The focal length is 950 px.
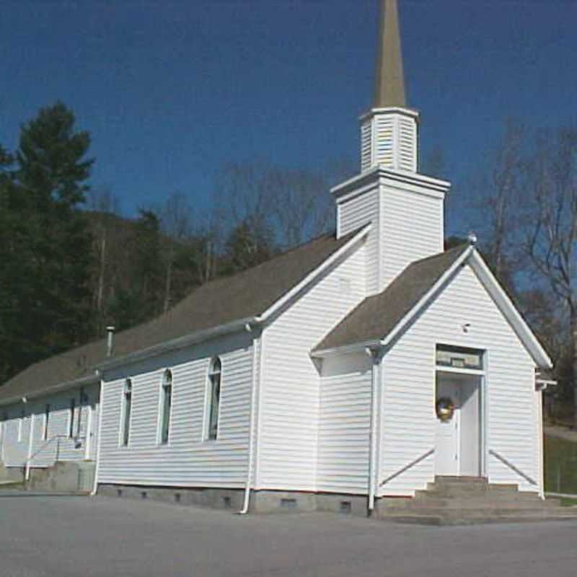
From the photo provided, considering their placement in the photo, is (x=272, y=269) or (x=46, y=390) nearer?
(x=272, y=269)

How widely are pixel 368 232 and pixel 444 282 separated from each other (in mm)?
3153

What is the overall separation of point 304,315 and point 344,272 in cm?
175

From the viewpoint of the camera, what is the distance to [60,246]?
59375 millimetres

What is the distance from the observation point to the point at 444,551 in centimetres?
1311

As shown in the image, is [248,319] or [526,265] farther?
[526,265]

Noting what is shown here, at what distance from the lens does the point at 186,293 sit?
6575 cm

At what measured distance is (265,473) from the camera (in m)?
21.6

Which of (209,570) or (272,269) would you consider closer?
(209,570)

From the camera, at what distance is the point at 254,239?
187 feet

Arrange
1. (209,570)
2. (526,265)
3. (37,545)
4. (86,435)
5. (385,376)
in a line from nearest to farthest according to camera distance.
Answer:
(209,570) → (37,545) → (385,376) → (86,435) → (526,265)

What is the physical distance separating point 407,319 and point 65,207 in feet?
152

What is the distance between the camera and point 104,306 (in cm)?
6369

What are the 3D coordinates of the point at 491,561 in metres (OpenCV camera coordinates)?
(2.56, 3.44, 11.98)

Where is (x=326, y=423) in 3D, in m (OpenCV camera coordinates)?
(0.88, 3.16, 22.23)

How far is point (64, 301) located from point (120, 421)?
29986mm

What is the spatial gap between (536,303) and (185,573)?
46221mm

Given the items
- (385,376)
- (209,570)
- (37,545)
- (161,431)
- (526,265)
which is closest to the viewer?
(209,570)

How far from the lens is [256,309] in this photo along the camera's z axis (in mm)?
22453

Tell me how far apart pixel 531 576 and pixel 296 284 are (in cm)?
1260

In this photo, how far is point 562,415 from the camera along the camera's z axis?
57.6m

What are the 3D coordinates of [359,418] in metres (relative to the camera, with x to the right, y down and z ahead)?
(1.57, 2.88, 21.09)

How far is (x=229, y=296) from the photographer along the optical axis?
91.4 feet
